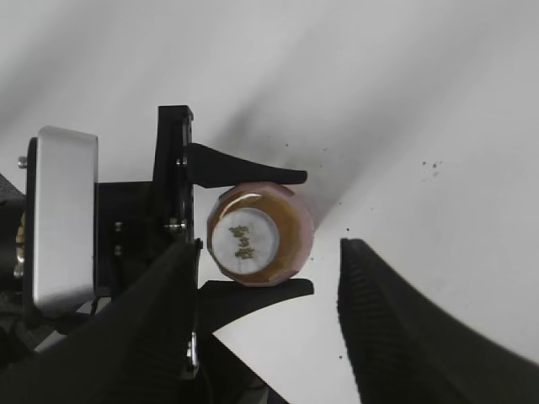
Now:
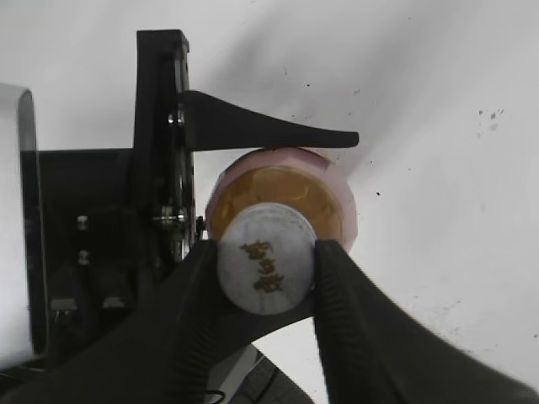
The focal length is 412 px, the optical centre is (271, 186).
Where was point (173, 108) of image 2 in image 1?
[180, 155]
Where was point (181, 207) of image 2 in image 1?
[183, 218]
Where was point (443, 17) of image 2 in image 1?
[388, 92]
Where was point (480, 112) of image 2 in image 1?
[424, 163]
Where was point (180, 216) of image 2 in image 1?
[182, 225]
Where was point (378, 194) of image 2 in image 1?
[348, 229]
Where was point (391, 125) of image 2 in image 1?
[354, 174]
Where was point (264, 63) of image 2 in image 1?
[253, 129]
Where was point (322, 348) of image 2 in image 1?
on the gripper
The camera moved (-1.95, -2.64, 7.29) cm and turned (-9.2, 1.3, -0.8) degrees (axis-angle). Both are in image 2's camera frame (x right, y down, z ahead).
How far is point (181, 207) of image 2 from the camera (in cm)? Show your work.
Same point in image 1: (183, 218)
Lens distortion: small
Without the rotation = (183, 218) rotated by (9.2, -1.3, 0.8) degrees = (173, 150)
Parallax in y = 150 - 207 = -57 px
Pixels from centre = 150 - 186 = -36 px
Depth = (focal length * move down - pixels from centre * move ahead) / parallax = (412 * (-2.64) - (-36) * 7.29) / (-57) = (-1087.68 - (-262.44)) / (-57) = -825.24 / (-57) = 14.5 cm
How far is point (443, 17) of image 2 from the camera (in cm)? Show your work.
Same point in image 1: (388, 92)
Lens distortion: small
Without the rotation = (388, 92) rotated by (9.2, -1.3, 0.8) degrees = (385, 22)
Parallax in x = 385 - 443 = -58 px
Pixels from centre = 385 - 271 = 114 px
Depth = (focal length * move right - pixels from centre * move ahead) / parallax = (412 * (-1.95) - 114 * 7.29) / (-58) = (-803.4 - 831.06) / (-58) = -1634.46 / (-58) = 28.2 cm
